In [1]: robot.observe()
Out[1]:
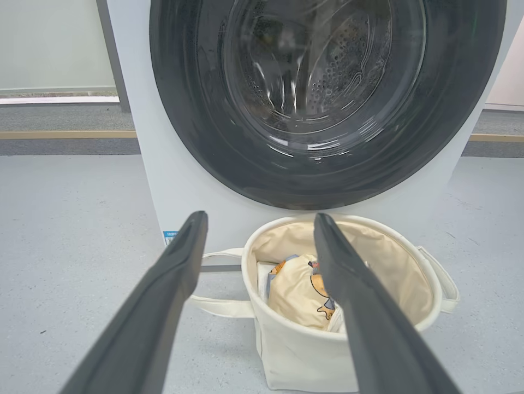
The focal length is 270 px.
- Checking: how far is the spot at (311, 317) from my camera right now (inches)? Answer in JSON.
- {"estimate_in": 17}
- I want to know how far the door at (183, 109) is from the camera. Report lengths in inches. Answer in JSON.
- {"estimate_in": 16}
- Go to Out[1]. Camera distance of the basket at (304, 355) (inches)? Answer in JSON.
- {"estimate_in": 15}
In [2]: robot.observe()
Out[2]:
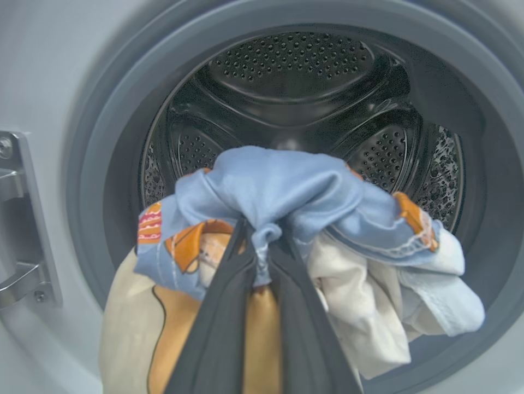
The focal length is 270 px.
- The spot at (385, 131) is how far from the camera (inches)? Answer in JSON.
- {"estimate_in": 19}
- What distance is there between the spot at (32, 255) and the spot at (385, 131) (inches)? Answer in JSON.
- {"estimate_in": 20}
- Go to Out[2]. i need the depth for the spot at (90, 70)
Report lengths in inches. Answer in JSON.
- {"estimate_in": 5}
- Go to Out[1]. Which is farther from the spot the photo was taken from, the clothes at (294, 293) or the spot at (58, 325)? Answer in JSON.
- {"estimate": "spot at (58, 325)"}
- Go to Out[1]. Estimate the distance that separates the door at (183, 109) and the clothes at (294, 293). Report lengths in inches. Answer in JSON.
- {"estimate_in": 14}
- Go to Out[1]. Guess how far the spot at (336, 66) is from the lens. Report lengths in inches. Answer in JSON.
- {"estimate_in": 17}
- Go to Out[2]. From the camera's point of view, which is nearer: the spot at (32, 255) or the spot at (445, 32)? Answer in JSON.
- {"estimate": "spot at (445, 32)"}
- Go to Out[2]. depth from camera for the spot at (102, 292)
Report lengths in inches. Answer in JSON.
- {"estimate_in": 8}
